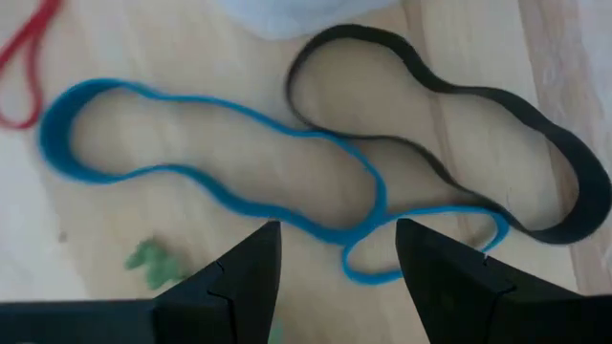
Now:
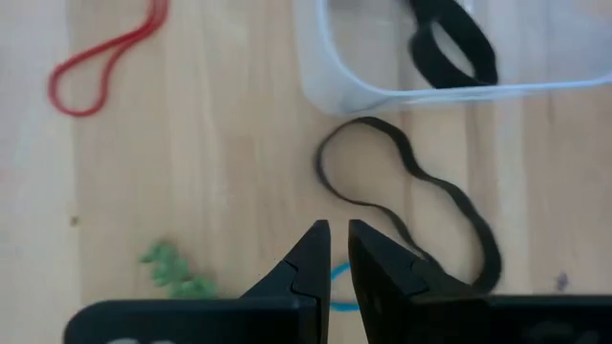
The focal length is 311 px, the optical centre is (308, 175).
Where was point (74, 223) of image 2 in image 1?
[62, 239]
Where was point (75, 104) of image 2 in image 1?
[16, 116]
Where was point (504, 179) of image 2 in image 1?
[597, 53]
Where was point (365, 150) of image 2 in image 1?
[360, 72]
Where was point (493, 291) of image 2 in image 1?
[600, 224]
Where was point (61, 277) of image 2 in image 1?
[70, 294]
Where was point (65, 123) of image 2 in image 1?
[15, 140]
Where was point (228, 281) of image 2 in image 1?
hidden
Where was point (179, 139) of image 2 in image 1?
[130, 125]
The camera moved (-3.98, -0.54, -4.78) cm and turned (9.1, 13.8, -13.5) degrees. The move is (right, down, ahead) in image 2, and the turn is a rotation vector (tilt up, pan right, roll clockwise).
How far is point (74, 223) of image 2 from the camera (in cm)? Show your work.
In image 1: (62, 239)
Lens distortion: small
Without the rotation = (62, 239) rotated by (-9.1, -13.8, 13.5) degrees = (-125, 228)
Disparity in x = -125 - 74 = -199 px
Pixels from centre = -125 - 308 = -433 px
Depth = (focal length * move right - pixels from centre * move ahead) / disparity = (311 * (-3.98) - (-433) * (-4.78)) / (-199) = (-1237.78 - 2069.74) / (-199) = -3307.52 / (-199) = 16.6 cm
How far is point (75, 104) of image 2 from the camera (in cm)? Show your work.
In image 1: (16, 116)
Lens distortion: small
Without the rotation = (16, 116) rotated by (-9.1, -13.8, 13.5) degrees = (-125, 61)
Disparity in x = -125 - 75 = -200 px
Pixels from centre = -125 - 308 = -433 px
Depth = (focal length * move right - pixels from centre * move ahead) / disparity = (311 * (-3.98) - (-433) * (-4.78)) / (-200) = (-1237.78 - 2069.74) / (-200) = -3307.52 / (-200) = 16.5 cm
